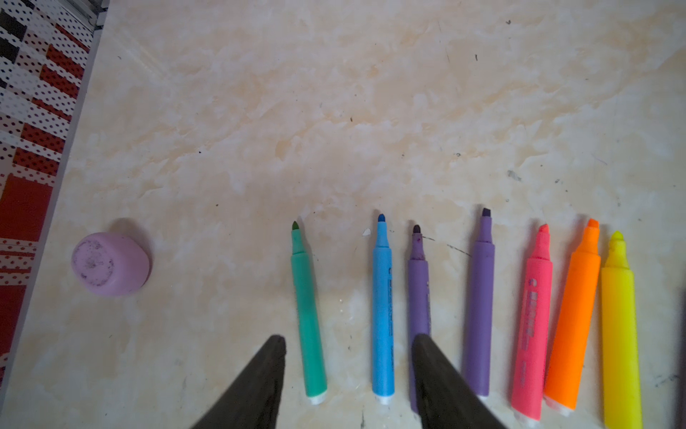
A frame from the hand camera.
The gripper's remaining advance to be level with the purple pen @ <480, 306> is 6 centimeters.
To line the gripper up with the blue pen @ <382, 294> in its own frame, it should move 3 centimeters to the right and 4 centimeters down.
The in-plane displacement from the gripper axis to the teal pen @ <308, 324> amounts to 3 centimeters to the left and 6 centimeters down.
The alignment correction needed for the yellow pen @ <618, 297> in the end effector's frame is 18 centimeters to the right and 3 centimeters down.
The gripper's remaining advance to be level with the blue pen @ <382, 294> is 7 centimeters.
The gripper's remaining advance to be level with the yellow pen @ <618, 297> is 6 centimeters.
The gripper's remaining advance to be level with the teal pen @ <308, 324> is 6 centimeters.
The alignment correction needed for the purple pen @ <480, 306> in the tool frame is 9 centimeters to the right and 4 centimeters down.
